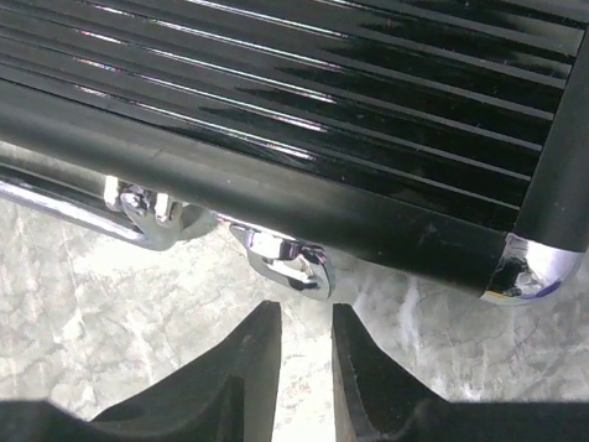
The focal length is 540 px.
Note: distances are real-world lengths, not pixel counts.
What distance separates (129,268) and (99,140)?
8.9 centimetres

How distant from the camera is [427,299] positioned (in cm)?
16.0

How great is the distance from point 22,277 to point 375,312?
0.131m

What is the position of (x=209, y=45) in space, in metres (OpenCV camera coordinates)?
(-0.015, -0.031, 0.098)

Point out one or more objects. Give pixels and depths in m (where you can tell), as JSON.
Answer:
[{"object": "chrome latch", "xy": [290, 260]}, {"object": "silver handle", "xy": [25, 181], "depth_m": 0.184}]

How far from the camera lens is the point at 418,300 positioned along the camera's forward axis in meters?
0.160

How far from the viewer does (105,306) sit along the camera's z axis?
193 mm

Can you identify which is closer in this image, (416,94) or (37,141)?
(416,94)

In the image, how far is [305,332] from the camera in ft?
0.568

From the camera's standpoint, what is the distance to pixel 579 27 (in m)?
0.080

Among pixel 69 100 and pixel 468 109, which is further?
pixel 69 100

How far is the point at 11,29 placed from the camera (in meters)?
0.109

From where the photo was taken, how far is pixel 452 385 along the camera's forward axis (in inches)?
6.36

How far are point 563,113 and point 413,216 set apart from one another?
2.8cm

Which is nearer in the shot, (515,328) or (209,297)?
(515,328)

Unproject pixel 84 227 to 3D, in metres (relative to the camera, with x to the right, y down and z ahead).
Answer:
(-0.073, 0.002, 0.190)

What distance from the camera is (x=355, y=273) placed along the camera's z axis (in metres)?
0.165
